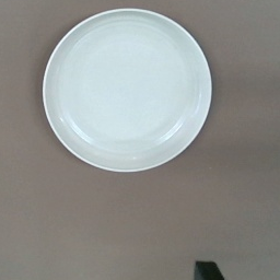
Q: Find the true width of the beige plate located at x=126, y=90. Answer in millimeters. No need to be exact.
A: around 201 mm
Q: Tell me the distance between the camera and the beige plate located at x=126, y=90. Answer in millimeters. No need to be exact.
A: around 519 mm
